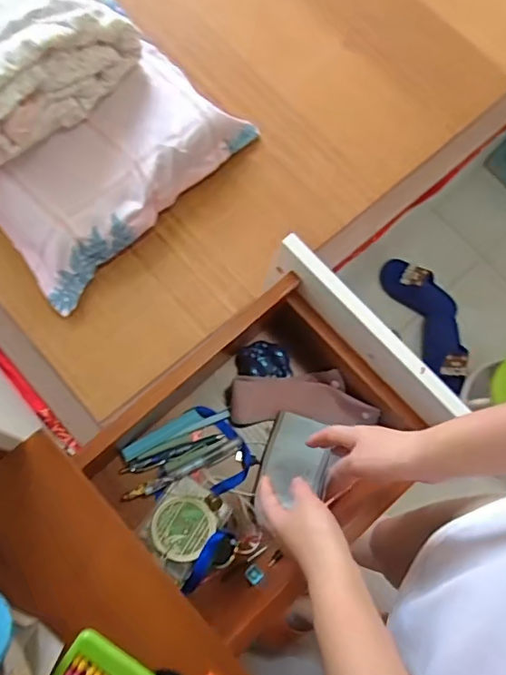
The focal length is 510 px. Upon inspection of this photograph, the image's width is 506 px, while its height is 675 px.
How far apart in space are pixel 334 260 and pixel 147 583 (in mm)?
739

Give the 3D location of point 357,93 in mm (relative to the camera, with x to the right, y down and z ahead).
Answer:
(205, -490, 1151)

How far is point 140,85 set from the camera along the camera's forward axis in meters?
0.946

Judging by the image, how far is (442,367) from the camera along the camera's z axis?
1.411 m

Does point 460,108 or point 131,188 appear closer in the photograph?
point 131,188

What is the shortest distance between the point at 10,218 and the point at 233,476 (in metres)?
0.588

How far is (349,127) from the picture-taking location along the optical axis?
3.615ft

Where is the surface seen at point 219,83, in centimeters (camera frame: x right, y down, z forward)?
(-7.7, -51.5, 111.5)

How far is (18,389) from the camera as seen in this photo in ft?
2.570

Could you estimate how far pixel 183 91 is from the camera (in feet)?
3.170

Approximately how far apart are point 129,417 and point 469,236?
142.1 cm

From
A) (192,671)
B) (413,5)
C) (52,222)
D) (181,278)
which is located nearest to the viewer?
(192,671)

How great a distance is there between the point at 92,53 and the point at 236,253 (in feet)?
1.291

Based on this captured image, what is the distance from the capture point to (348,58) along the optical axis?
3.932 ft

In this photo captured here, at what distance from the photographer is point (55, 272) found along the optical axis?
835mm

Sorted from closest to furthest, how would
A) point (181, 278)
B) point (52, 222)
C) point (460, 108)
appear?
point (52, 222), point (181, 278), point (460, 108)

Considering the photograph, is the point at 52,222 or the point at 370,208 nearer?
the point at 52,222

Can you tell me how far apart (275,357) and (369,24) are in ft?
3.021

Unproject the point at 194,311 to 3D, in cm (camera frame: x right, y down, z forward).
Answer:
(-10.6, -4.1, 89.8)

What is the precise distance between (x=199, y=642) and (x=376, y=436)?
0.860 feet

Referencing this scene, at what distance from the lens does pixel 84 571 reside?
45.2cm

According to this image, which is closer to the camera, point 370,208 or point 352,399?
point 352,399

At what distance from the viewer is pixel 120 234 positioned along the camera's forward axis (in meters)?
0.879
